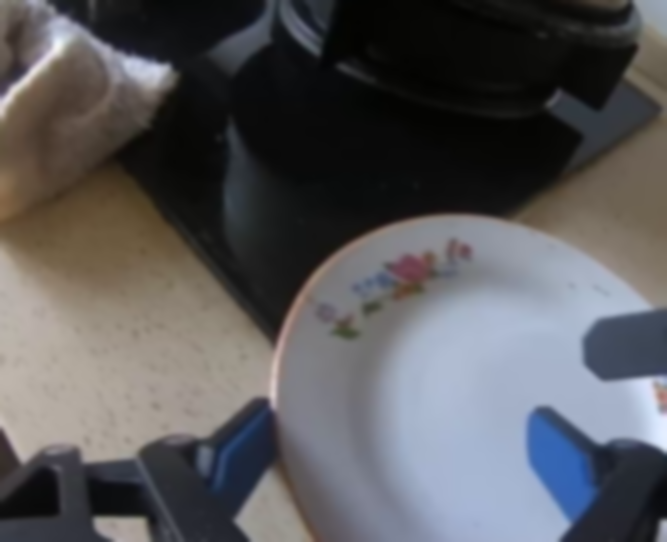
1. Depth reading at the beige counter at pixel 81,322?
Approximately 170 mm.
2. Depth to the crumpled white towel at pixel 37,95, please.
Approximately 182 mm.
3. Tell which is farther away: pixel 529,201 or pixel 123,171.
Pixel 529,201.
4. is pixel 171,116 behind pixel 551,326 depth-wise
Yes.
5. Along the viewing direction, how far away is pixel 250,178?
Approximately 221 mm.
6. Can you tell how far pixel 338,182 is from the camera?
Approximately 230 mm.
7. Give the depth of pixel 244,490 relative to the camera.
Approximately 113 mm.
